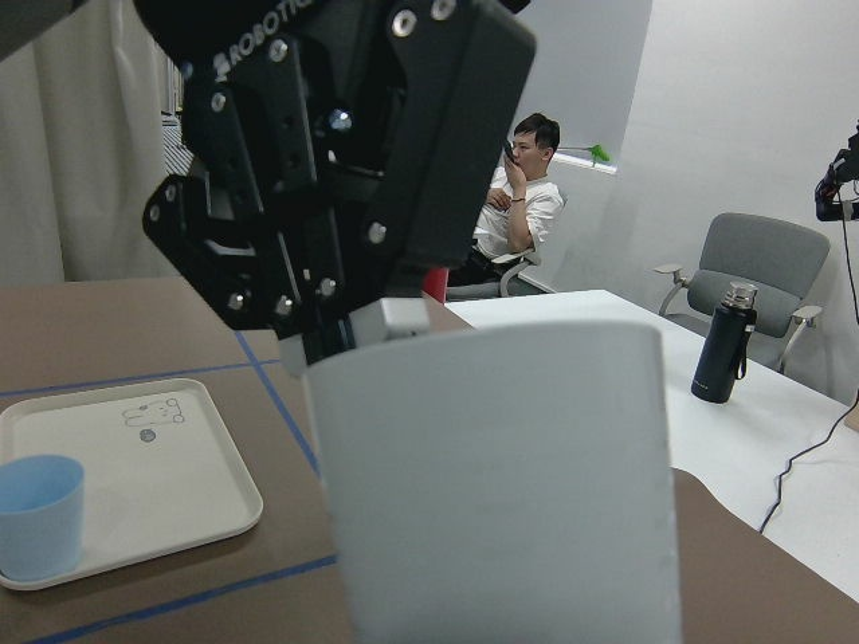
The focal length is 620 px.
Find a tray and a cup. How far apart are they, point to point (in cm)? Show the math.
Tray: pixel (168, 483), depth ≈ 63.5 cm
Cup: pixel (40, 486), depth ≈ 52.3 cm
Gap in the image plane ≈ 6.7 cm
Depth gap = 63.5 - 52.3 = 11.2 cm
Straight-line distance = sqrt(gap in the image plane^2 + depth gap^2) = sqrt(6.7^2 + 11.2^2) = 13.1 cm
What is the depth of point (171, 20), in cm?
18.2
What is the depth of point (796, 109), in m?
2.39
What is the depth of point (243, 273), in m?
0.18
